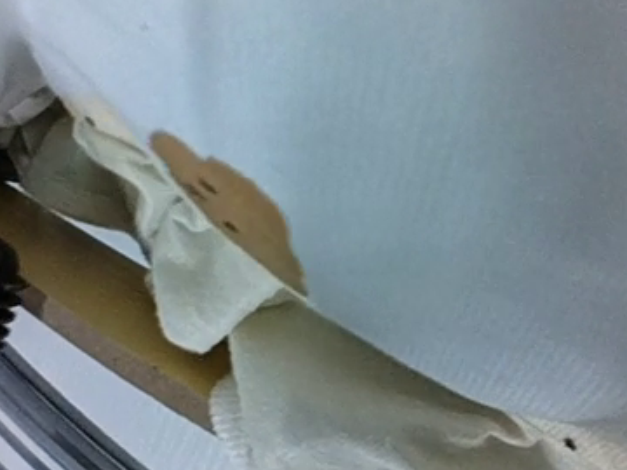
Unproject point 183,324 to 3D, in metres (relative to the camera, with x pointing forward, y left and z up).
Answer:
(0.140, 0.031, -0.021)

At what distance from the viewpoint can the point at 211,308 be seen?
0.446 feet

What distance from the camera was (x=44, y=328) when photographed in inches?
11.73

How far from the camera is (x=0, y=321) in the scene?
14.5 centimetres

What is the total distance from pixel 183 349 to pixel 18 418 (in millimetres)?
221

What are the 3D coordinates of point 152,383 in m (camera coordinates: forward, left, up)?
(0.155, 0.044, -0.040)

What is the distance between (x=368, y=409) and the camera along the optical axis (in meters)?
0.117

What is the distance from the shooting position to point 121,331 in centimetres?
15.6

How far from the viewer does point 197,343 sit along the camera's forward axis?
142 mm

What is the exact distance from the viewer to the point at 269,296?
5.15 inches

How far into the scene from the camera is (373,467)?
116mm

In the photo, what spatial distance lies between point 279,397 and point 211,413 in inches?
1.05

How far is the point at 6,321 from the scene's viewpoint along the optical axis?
147 millimetres

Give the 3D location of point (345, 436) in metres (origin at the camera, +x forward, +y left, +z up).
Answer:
(0.117, -0.006, -0.041)
